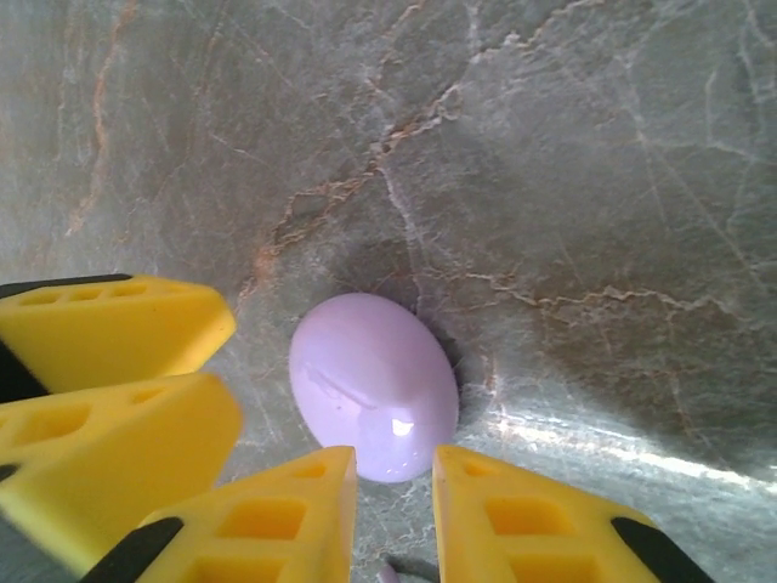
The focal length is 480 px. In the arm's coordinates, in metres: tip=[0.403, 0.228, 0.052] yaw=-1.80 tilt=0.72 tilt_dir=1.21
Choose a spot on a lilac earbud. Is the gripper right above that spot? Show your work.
Lilac earbud: at (373, 383)
Where the gripper would land: (445, 425)
Error right in the image ≈ -0.014 m
Error up in the image ≈ 0.009 m
Image right, in the arm's axes = (cos(yaw), sin(yaw)) = (cos(-1.80), sin(-1.80)) = (-0.227, -0.974)
Image up, in the arm's axes = (-sin(yaw), cos(yaw)) = (0.974, -0.227)
Move = error right · image right + error up · image up = -0.014 · (-0.227, -0.974) + 0.009 · (0.974, -0.227) = (0.012, 0.012) m
New position = tip + move = (0.403, 0.228) + (0.012, 0.012) = (0.415, 0.240) m
Distance to move = √(0.012² + 0.012²) = 0.017 m
Lined up (within 0.02 m)? 0.017 < 0.02, so yes
